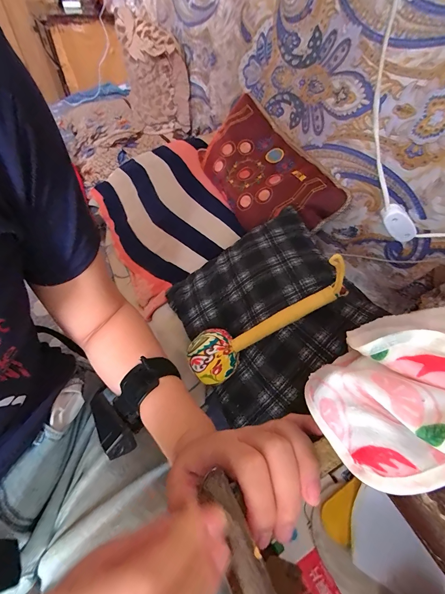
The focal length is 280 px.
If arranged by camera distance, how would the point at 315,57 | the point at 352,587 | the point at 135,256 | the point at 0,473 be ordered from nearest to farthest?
the point at 352,587 < the point at 0,473 < the point at 315,57 < the point at 135,256

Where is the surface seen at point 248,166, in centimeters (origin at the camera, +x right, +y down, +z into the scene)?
(5.8, -29.4, 63.5)

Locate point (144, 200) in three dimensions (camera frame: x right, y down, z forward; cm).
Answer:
(-19.9, -24.6, 72.1)

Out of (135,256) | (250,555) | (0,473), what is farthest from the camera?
(135,256)

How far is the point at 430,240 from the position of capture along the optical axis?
433 millimetres

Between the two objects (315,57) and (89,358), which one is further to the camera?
(315,57)

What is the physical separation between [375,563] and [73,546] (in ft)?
0.867

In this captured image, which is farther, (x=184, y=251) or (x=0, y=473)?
(x=184, y=251)

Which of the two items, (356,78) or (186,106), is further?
(186,106)

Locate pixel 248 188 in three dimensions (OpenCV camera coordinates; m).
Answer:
(0.057, -0.235, 0.607)

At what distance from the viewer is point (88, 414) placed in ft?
1.161

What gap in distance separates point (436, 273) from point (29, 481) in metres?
0.591

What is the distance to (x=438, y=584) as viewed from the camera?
19.7 cm

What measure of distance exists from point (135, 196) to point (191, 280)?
0.358 m

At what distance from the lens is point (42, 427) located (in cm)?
29.2

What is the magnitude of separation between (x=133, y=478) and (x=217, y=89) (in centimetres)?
93.6

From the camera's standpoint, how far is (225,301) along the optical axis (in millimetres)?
472

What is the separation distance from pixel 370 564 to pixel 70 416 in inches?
12.19

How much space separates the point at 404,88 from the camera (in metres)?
0.405

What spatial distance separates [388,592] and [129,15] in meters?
1.442

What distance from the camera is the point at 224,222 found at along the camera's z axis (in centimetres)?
62.3

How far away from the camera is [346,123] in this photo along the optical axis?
1.616 feet

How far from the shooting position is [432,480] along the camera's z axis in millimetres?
130
